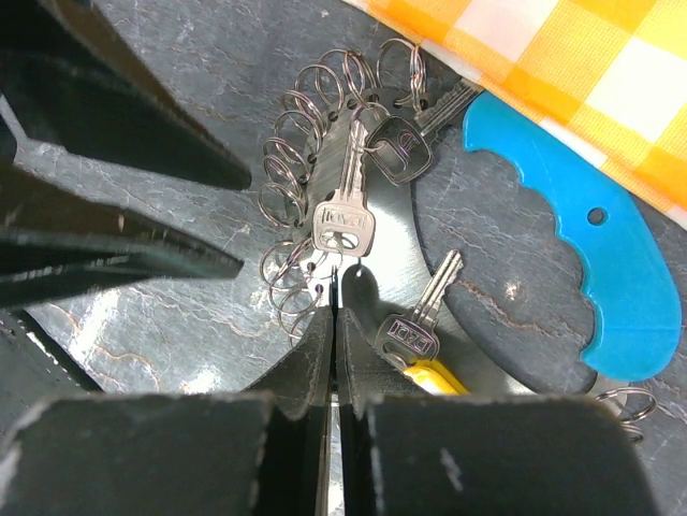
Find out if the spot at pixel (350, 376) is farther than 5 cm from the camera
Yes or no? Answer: Yes
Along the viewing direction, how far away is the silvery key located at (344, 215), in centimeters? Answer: Approx. 16.8 cm
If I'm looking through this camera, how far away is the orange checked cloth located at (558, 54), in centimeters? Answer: Approx. 14.1 cm
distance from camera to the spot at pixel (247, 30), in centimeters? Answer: Approx. 18.1 cm
